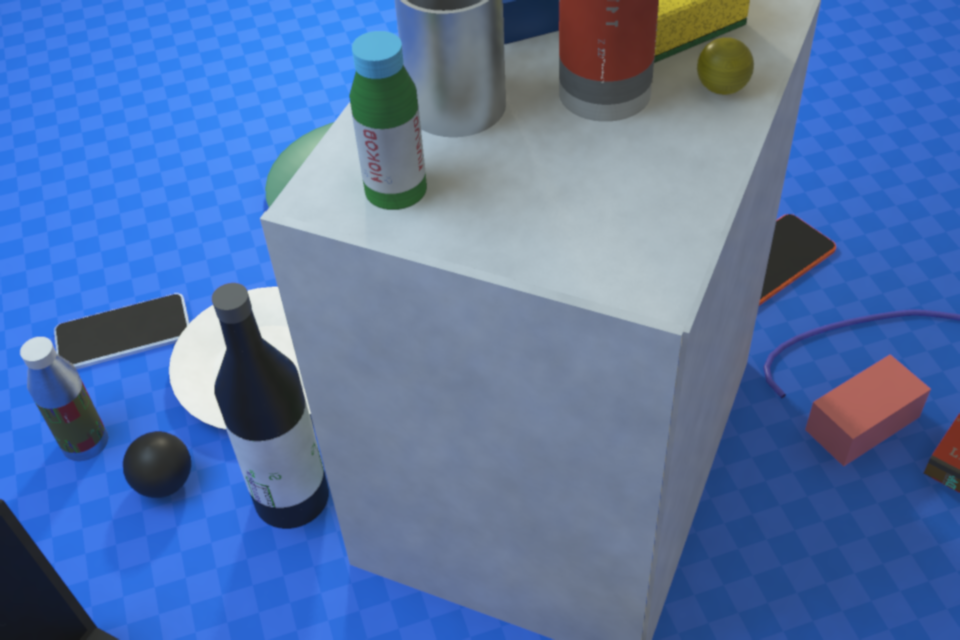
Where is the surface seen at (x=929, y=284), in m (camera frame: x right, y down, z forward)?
(0.511, -0.040, 1.321)

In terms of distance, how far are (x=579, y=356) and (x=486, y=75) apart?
20.3 cm

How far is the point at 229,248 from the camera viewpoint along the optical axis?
141.0 cm

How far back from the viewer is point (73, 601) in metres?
1.037

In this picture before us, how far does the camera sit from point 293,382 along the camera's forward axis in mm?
1023

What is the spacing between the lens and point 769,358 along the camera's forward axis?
1.253 metres

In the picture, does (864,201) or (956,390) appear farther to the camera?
(864,201)

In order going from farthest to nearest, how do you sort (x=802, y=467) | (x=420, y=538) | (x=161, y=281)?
(x=161, y=281) → (x=802, y=467) → (x=420, y=538)

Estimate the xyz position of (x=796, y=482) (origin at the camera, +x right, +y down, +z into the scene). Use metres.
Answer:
(0.315, 0.162, 1.157)

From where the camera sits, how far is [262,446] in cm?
104.1

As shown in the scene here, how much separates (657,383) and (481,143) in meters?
0.213

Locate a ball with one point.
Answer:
[725,66]

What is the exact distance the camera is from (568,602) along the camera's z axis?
0.995 metres

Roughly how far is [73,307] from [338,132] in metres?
0.660

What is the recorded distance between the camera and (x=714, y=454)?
3.839 ft

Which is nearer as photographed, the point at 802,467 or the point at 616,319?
the point at 616,319

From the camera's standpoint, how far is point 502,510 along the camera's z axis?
0.925 metres

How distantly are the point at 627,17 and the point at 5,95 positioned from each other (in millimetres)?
1163
